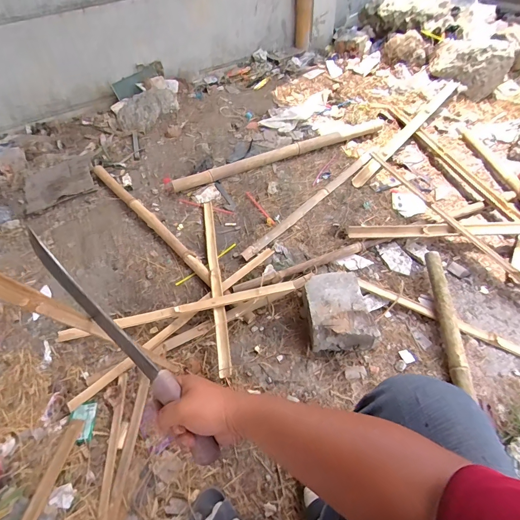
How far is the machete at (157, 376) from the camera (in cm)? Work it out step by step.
Endpoints: (30, 230), (211, 464)
Actual span ≈ 40.2 cm
Apparent span = sqrt((211 - 30)^2 + (464 - 230)^2) = 296 px
Focal length ≈ 330 px
Distance = focal length * actual span / apparent span = 330 * 40.2 / 296 = 44.8 cm
